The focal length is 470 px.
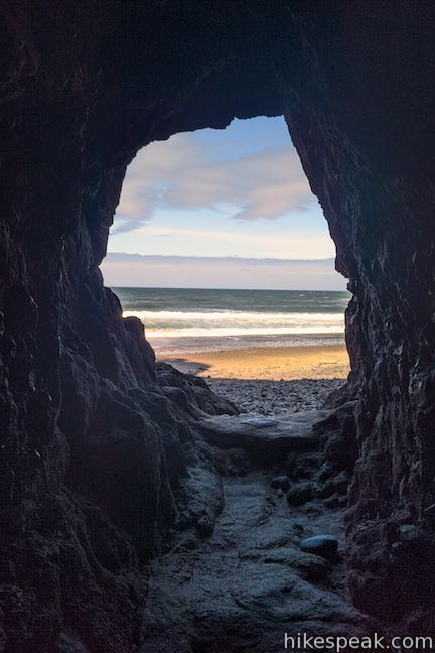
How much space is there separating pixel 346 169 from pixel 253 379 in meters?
13.2

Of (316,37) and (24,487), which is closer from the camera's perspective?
(24,487)

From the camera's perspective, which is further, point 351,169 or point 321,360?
point 321,360

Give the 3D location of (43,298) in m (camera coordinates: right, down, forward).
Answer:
(-1.69, -0.27, 4.58)

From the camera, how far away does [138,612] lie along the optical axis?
429cm

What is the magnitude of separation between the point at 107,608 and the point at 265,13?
20.4 ft

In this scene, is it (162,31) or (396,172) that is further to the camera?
(162,31)

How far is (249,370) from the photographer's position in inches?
804

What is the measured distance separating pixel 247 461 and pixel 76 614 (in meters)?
5.14

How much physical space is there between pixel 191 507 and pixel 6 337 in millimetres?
3746

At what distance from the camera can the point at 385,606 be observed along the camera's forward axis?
4.19m

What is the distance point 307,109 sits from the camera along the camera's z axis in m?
6.48

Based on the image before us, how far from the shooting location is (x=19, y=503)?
3717mm

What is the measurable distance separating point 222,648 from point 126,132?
6652mm

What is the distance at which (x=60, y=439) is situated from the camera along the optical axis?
484cm

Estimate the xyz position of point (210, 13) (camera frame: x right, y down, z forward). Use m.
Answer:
(-0.07, -3.57, 5.38)

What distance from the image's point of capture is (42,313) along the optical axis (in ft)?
15.0

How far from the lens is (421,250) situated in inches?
170

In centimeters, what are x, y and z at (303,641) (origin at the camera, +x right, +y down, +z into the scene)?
(73, 268, 401)

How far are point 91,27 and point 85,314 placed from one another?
428 centimetres

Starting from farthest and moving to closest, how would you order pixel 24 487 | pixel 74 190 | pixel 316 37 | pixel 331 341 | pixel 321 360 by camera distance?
pixel 331 341 > pixel 321 360 > pixel 74 190 > pixel 316 37 > pixel 24 487

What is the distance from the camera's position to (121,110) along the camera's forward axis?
6500mm

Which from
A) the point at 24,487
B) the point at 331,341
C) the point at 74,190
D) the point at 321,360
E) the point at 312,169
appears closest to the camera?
the point at 24,487
